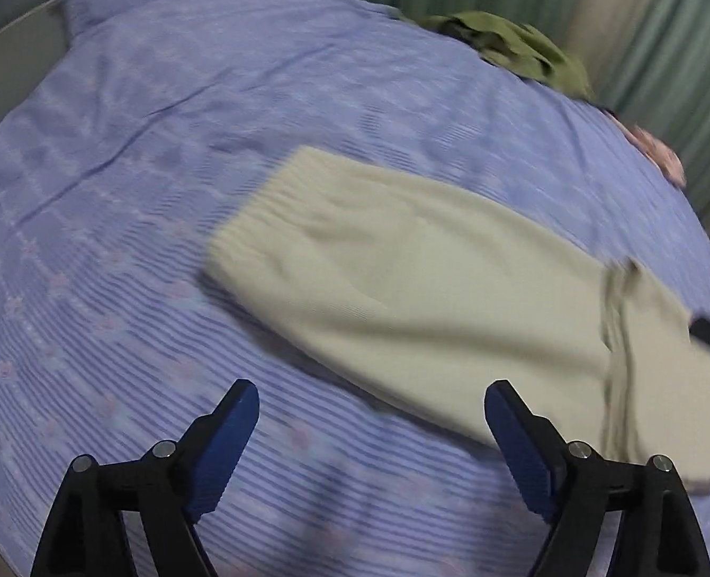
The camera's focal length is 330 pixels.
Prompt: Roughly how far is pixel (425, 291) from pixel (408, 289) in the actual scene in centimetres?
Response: 1.4 centimetres

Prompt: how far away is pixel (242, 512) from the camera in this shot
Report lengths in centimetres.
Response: 15.4 centimetres

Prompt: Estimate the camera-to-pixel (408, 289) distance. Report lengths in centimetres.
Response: 22.1 centimetres

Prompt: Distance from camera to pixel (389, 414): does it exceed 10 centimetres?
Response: Yes

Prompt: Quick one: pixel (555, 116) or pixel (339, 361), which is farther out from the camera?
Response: Pixel (555, 116)

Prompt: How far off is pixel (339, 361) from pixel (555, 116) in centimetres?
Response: 72.9 centimetres

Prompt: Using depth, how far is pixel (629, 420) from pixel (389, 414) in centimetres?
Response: 23.2 centimetres

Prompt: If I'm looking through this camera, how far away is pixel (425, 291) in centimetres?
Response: 22.5 centimetres

